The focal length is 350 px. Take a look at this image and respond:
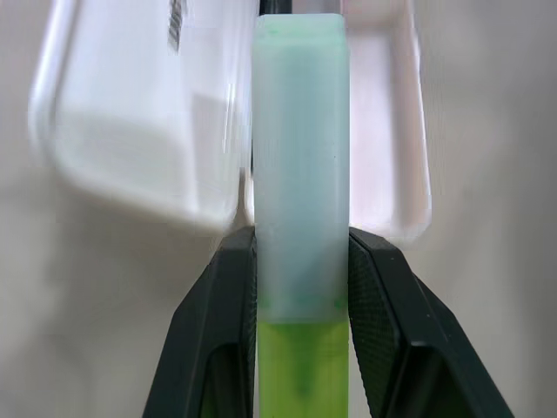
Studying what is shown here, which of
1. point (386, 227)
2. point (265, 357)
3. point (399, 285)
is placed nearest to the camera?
point (399, 285)

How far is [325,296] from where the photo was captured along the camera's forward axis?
0.085m

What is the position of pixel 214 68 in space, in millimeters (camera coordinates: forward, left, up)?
(170, 31, 70)

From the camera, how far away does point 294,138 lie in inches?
3.25

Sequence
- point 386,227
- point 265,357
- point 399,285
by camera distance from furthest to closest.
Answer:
point 386,227
point 265,357
point 399,285

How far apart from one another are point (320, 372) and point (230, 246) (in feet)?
0.136

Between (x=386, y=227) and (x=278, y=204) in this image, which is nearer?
(x=278, y=204)

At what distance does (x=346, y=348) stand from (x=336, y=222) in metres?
0.033

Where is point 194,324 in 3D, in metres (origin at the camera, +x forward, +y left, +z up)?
(0.061, 0.015, -0.020)

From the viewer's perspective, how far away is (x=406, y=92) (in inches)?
7.32

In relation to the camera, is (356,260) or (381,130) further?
(381,130)

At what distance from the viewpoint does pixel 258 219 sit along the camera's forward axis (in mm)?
85

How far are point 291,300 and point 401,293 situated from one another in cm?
3.0

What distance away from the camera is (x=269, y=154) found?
0.273 feet

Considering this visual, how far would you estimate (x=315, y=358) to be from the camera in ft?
0.289

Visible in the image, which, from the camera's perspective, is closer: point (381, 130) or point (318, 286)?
point (318, 286)

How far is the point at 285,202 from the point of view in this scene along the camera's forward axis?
83 millimetres

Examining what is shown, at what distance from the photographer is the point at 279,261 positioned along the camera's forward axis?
84mm

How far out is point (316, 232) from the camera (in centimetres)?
8.3

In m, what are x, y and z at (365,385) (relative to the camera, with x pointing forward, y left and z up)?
(0.077, -0.020, -0.040)

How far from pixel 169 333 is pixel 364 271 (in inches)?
1.62
